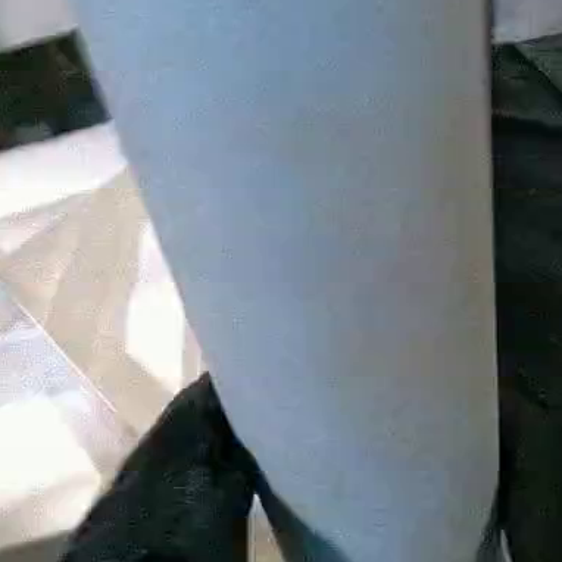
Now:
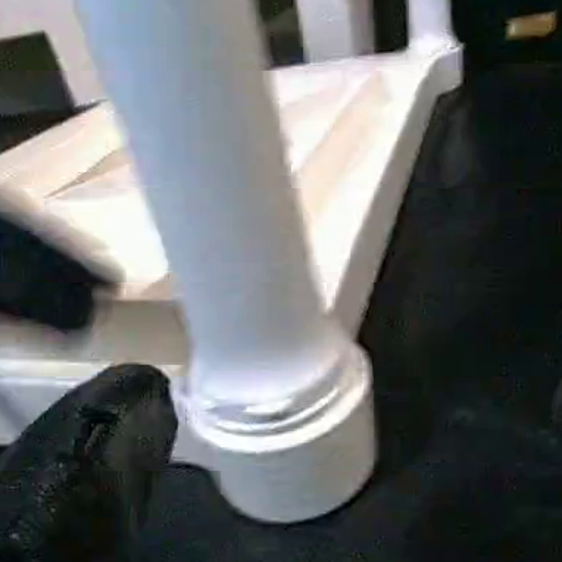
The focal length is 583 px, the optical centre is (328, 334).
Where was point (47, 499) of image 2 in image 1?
on the gripper
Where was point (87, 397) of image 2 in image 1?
on the gripper
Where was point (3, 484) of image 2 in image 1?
on the gripper
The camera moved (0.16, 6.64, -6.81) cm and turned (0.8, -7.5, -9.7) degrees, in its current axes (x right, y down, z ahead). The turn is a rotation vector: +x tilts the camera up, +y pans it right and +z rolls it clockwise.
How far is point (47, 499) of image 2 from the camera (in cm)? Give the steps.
Same point in image 1: it moves with the camera, so can't triangulate
Depth ≈ 6.8 cm
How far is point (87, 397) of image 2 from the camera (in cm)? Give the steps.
Same point in image 1: it moves with the camera, so can't triangulate
Depth ≈ 8.3 cm
